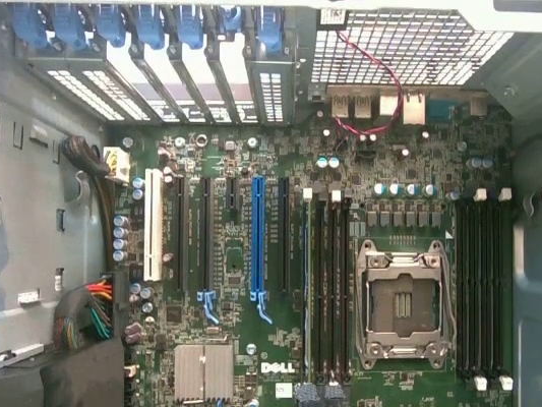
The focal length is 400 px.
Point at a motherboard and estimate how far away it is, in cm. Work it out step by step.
Location: (310, 253)
Opposite edges: (131, 285), (509, 279)
Apparent span = √((509 - 131)² + (285 - 279)²) = 378 px
Real span ≈ 30.7 cm
Distance = focal length · real span / apparent span = 400 · 30.7 / 378 = 32.5 cm
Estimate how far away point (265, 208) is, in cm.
32.6
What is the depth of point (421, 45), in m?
0.24
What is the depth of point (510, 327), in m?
0.33
